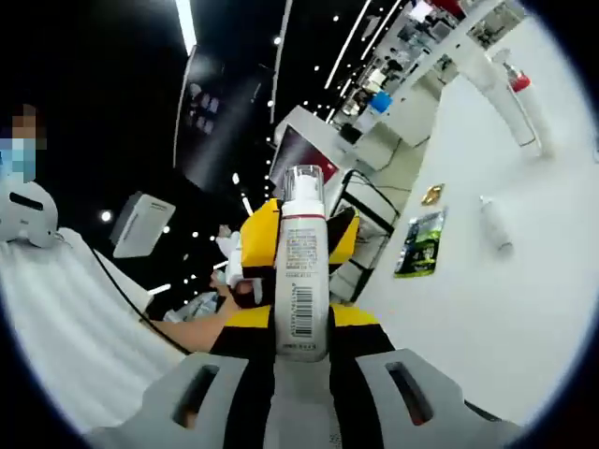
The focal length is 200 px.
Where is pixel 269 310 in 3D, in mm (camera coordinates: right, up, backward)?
(-17, -48, -97)

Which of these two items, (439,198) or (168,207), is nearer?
(439,198)

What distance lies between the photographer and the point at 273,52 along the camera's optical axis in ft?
7.737

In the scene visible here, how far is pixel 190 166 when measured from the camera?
2.522 feet

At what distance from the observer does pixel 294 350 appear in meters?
0.085

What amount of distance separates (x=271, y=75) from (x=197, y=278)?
200.45 inches

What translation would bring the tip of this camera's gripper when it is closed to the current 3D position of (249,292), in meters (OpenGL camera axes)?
(-0.057, -0.008, -0.036)

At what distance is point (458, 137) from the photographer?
1.269 feet

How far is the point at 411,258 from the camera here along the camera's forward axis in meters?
0.349

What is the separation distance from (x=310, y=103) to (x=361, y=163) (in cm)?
230.7

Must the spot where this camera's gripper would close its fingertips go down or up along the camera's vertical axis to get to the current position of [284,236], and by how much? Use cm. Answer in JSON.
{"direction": "up", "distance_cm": 4.7}

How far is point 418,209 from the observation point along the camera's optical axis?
0.429 metres

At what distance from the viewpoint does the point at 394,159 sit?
326.4 cm

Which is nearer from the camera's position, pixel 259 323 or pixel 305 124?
pixel 259 323

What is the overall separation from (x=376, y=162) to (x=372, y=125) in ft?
2.750

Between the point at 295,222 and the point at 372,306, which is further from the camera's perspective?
the point at 372,306

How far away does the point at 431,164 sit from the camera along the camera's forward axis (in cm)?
47.4

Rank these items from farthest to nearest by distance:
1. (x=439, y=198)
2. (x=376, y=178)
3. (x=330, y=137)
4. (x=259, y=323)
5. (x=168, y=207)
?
(x=330, y=137), (x=376, y=178), (x=168, y=207), (x=439, y=198), (x=259, y=323)

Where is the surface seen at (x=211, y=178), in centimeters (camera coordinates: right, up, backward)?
(-38.2, 18.3, -77.6)

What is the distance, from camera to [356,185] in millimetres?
2002

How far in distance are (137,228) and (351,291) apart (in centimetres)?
267.9

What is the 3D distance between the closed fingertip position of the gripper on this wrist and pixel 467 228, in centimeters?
28.9

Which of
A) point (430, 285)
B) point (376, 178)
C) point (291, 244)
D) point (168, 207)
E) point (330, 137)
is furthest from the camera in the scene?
point (330, 137)

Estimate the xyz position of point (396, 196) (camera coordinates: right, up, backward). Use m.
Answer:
(1.227, 0.310, -2.337)

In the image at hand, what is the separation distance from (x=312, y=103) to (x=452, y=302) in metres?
5.589

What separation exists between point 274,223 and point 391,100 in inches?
128.17

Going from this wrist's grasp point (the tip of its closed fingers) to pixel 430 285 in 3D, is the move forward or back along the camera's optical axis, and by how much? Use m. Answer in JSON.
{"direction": "forward", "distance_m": 0.131}
